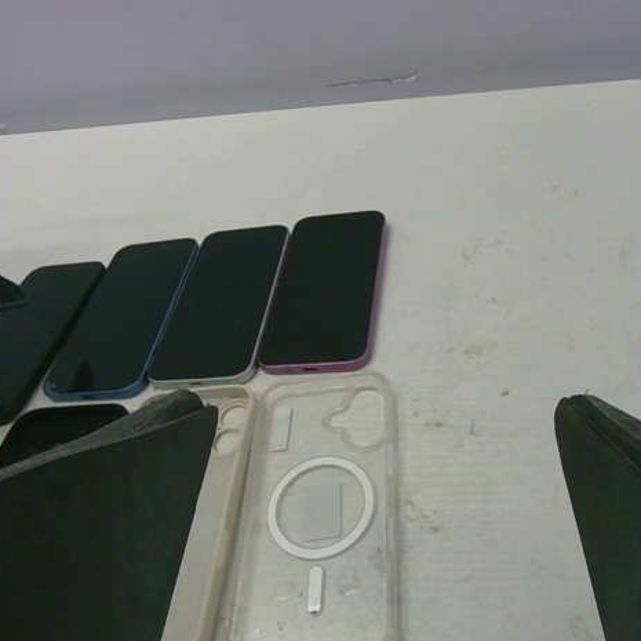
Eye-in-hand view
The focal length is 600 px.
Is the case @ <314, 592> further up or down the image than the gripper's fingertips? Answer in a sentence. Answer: In the image, the case @ <314, 592> appears further down.
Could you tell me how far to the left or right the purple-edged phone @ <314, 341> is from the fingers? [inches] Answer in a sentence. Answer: My estimate is 1.8 inches to the left.
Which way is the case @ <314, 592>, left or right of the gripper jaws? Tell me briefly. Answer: Left, no doubt.
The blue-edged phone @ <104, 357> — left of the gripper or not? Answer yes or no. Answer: Yes
